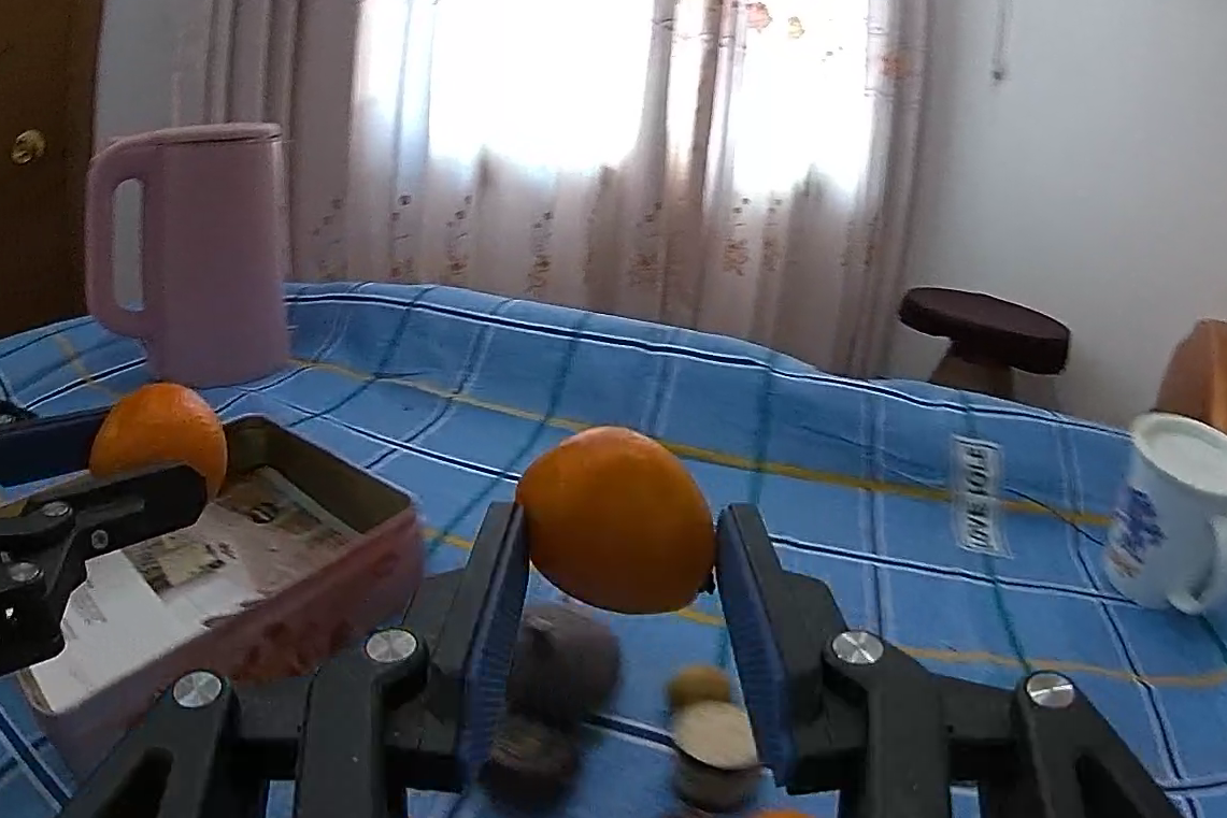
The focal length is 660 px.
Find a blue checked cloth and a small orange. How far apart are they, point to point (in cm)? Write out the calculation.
Blue checked cloth: at (427, 407), depth ≈ 48.2 cm
Small orange: at (618, 524), depth ≈ 11.0 cm
Offset in the image plane ≈ 14.4 cm
Depth offset = 48.2 - 11.0 = 37.2 cm
Distance = √(offset in the image plane² + depth offset²) = √(14.4² + 37.2²) = 39.9 cm
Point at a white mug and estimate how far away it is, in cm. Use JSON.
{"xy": [1174, 490], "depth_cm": 26.6}
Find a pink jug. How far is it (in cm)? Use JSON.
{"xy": [212, 320], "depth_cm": 47.1}
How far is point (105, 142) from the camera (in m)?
0.85
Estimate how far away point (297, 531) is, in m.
0.32
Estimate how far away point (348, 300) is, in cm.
58.6
